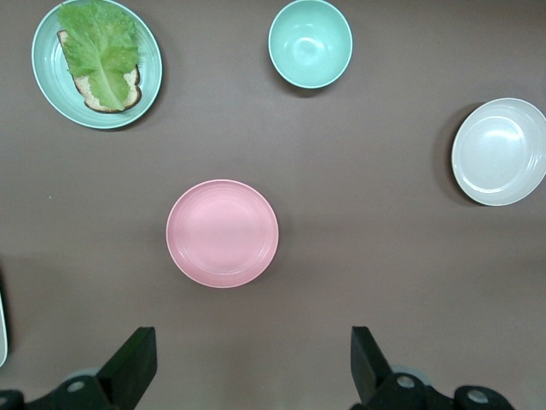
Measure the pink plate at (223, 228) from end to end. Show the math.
Actual span: about 19.6 cm
Opposite edges: (166, 233), (277, 233)
Span in pixels = 277 - 166 = 111 px
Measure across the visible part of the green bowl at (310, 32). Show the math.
Actual span: about 13.3 cm
Opposite edges: (269, 44), (351, 44)
Span in pixels = 351 - 269 = 82 px
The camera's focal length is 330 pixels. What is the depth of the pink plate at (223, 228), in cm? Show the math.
Distance from the camera = focal length * actual span / span in pixels = 330 * 19.6 / 111 = 58.3 cm
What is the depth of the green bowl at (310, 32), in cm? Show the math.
Distance from the camera = focal length * actual span / span in pixels = 330 * 13.3 / 82 = 53.5 cm
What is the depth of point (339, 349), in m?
0.666
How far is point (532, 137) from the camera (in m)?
0.614
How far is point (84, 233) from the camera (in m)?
0.591
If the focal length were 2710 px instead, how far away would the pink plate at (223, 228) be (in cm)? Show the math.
Distance from the camera = focal length * actual span / span in pixels = 2710 * 19.6 / 111 = 478.5 cm
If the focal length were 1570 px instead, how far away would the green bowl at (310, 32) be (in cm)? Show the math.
Distance from the camera = focal length * actual span / span in pixels = 1570 * 13.3 / 82 = 254.6 cm
